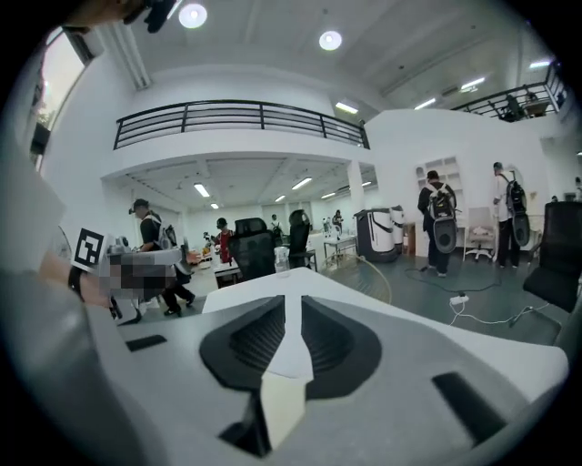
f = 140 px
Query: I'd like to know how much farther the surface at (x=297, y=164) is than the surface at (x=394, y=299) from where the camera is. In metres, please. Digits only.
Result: 2.30
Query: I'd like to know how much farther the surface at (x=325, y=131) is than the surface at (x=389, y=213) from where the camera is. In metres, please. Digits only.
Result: 0.59
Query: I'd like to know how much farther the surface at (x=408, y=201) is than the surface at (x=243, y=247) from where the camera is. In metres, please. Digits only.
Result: 1.45
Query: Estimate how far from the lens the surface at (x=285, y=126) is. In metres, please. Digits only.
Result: 2.66
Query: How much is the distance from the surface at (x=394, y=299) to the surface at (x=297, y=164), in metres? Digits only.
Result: 3.72
